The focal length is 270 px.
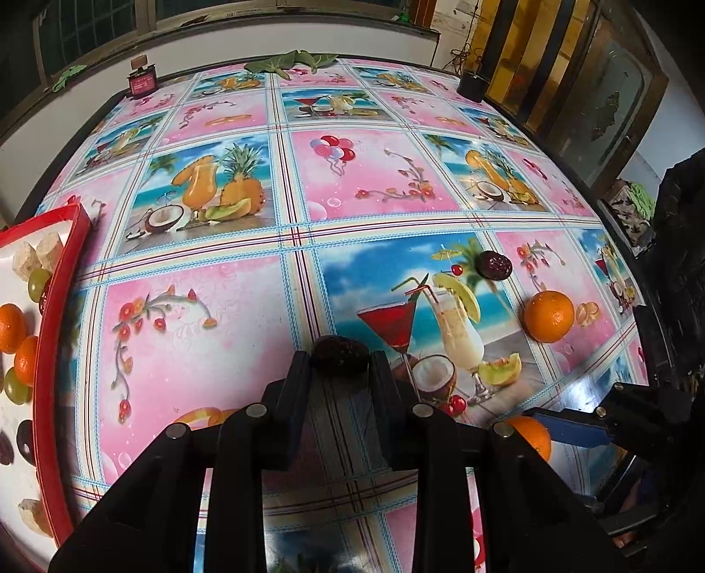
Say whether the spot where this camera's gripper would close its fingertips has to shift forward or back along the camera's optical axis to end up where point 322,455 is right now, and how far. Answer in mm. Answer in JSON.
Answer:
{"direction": "back", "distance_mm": 23}

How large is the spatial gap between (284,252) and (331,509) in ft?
0.47

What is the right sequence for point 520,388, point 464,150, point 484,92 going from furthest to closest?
1. point 484,92
2. point 464,150
3. point 520,388

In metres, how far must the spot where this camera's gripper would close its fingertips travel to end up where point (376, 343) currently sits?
0.02

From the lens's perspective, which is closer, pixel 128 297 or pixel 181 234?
pixel 128 297

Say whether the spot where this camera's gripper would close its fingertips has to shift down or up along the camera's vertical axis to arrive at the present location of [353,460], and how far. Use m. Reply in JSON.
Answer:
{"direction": "down", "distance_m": 0.044}

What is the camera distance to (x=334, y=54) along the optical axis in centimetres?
39.3

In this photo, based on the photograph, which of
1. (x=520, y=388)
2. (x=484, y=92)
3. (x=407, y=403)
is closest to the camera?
(x=407, y=403)

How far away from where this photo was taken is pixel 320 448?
109 mm

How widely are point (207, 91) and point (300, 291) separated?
0.40 metres

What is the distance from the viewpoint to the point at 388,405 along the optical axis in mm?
82

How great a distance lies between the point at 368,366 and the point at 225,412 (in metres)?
0.07

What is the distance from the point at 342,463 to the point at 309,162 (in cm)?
21.5

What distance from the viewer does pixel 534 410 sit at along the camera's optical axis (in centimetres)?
10.5

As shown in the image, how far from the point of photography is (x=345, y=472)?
104mm

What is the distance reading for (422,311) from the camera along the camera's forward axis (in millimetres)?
151

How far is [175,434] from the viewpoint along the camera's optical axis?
6.3 cm

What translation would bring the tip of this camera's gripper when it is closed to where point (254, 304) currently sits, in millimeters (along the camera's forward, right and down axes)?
(12, -46, -26)

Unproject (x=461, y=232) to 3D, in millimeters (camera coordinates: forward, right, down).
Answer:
(189, 94, -43)

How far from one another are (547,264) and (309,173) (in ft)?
0.73

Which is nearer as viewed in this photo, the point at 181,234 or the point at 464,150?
the point at 181,234

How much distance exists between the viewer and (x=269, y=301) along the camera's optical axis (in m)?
0.14

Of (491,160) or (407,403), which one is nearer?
(407,403)

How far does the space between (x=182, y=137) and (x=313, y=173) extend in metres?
0.17

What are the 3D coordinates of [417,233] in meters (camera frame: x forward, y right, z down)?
(0.182, 0.055, -0.039)

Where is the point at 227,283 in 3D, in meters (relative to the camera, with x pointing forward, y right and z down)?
(0.147, -0.064, -0.003)

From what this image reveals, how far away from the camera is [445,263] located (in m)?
0.17
